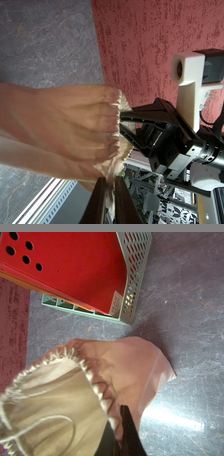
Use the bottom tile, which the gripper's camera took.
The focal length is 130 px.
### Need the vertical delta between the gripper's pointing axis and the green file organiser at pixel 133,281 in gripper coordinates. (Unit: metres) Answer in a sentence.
In the wrist view, the vertical jog that puts the tool tip in line with the green file organiser at pixel 133,281 is 0.073 metres up.

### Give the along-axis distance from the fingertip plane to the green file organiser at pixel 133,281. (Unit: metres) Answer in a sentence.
The forward distance from the fingertips along the approach axis to the green file organiser at pixel 133,281 is 0.304 metres.

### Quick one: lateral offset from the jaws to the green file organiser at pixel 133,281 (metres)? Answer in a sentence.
Measured sideways from the fingers, the position of the green file organiser at pixel 133,281 is 0.036 metres right.

